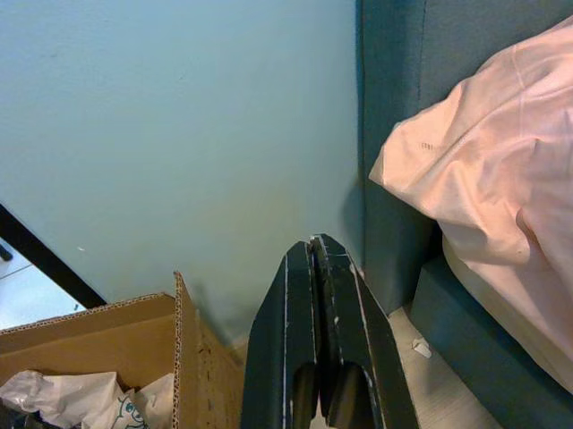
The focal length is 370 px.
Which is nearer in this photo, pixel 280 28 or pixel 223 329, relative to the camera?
pixel 280 28

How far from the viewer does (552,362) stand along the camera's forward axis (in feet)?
1.340

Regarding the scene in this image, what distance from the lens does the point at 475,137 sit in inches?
13.40

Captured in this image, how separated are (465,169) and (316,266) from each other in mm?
306

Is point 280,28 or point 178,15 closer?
point 178,15

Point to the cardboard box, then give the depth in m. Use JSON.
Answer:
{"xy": [98, 343], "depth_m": 0.459}

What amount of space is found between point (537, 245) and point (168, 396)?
1.728 ft

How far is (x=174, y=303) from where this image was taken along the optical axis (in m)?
0.412

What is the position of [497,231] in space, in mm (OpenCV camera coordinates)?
(189, 16, 336)

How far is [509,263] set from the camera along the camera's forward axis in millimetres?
349

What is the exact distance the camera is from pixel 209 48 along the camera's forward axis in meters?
0.349

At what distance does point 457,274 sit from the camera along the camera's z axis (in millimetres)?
535

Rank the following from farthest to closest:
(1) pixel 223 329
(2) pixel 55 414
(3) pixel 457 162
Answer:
(1) pixel 223 329 > (2) pixel 55 414 > (3) pixel 457 162

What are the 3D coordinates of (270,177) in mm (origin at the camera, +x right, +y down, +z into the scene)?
(-27, -48, 486)

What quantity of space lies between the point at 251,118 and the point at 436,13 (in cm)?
20.9

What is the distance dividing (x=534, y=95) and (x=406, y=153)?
0.386 feet

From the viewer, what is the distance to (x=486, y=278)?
0.377 m

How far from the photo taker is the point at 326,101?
0.448 meters
